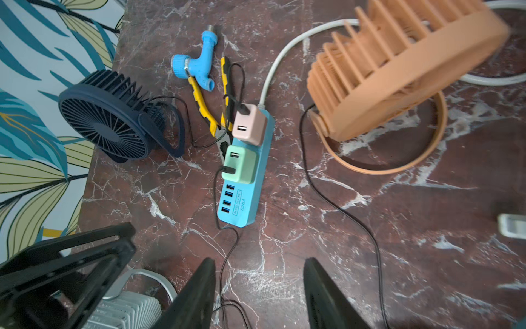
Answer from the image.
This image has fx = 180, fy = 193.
Compute the offset of the green charger from the fingertips (where they meet when closed) in the camera frame, x right, y up, z forward, in metres.

[-0.023, 0.055, 0.121]

What are the coordinates, in metres, of the white fan in a camera-centered frame with axes x right, y up, z forward?

[-0.175, -0.182, 0.244]

